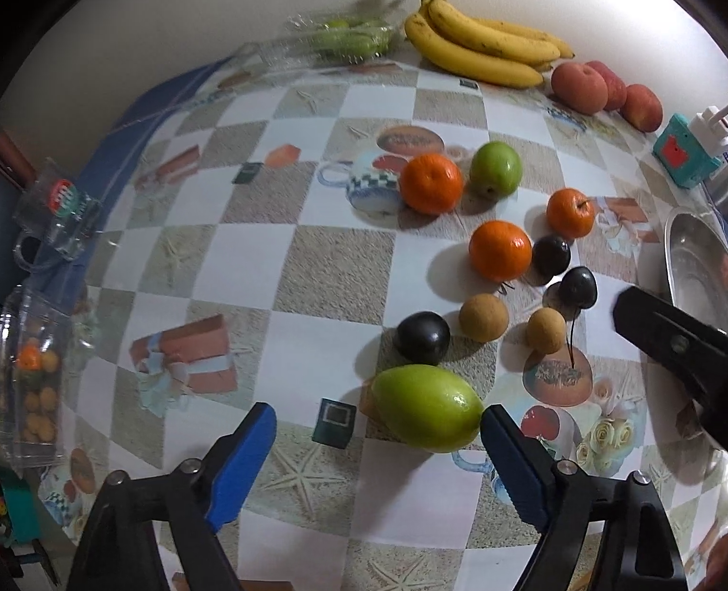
<question>From this vantage point, how far off is the dark plum seen at column 422, row 337? (Unit: metres) Format: JSON</question>
<answer>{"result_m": 0.139}</answer>
<question>From this vantage point, how far off is the green fruit seen at column 495, row 168? (Unit: metres) Format: JSON</question>
<answer>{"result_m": 0.162}</answer>
<question>From this vantage point, how far off is the surface at column 511, row 360? (Unit: metres) Format: JSON</question>
<answer>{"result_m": 0.150}</answer>
<question>From this vantage point, how far off is the surface at column 247, row 550? (Unit: metres) Format: JSON</question>
<answer>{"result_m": 0.118}</answer>
<question>From this vantage point, how far off is the large green mango seen at column 427, row 407? (Unit: metres) Format: JSON</question>
<answer>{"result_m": 0.114}</answer>
